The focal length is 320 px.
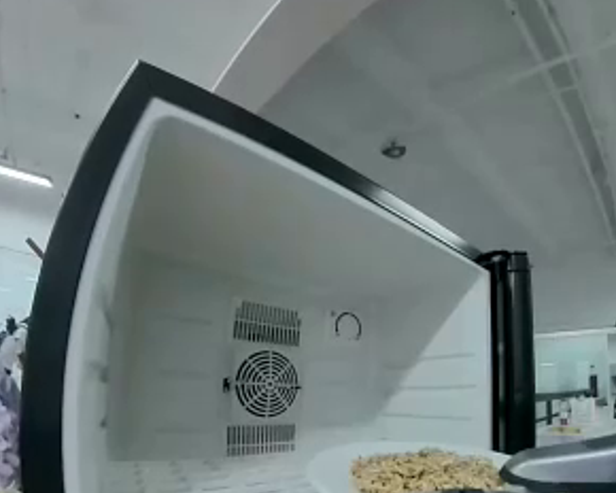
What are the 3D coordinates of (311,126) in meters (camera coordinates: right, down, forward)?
(-0.012, -1.111, 3.177)

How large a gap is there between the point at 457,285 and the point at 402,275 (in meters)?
0.073

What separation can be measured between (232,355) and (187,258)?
0.118m

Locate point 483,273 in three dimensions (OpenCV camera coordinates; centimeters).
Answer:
(20.8, 2.5, 35.2)

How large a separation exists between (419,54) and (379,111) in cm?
65.1

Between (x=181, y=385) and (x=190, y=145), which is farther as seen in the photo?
(x=181, y=385)

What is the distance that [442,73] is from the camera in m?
2.374

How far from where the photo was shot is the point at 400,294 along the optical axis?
43.9cm

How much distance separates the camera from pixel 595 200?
2.866 metres

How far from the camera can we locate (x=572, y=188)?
2.881 meters

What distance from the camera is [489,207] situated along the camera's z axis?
3.589 m

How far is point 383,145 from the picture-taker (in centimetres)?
257.8

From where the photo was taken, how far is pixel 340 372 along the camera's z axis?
0.438 metres

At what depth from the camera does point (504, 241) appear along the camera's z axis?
13.491 feet

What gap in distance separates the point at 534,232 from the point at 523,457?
15.358ft

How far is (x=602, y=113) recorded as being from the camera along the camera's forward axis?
202.5 cm

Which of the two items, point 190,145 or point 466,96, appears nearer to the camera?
point 190,145

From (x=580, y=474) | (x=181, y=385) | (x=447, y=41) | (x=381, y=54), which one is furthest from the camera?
(x=381, y=54)

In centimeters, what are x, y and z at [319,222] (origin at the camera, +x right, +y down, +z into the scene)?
(1.0, -2.1, 29.9)

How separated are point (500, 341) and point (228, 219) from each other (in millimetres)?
317

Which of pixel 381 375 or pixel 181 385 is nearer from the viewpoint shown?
pixel 181 385

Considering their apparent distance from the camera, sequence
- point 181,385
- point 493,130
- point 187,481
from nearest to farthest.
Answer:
point 187,481 < point 181,385 < point 493,130

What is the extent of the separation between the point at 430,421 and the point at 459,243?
23.0cm
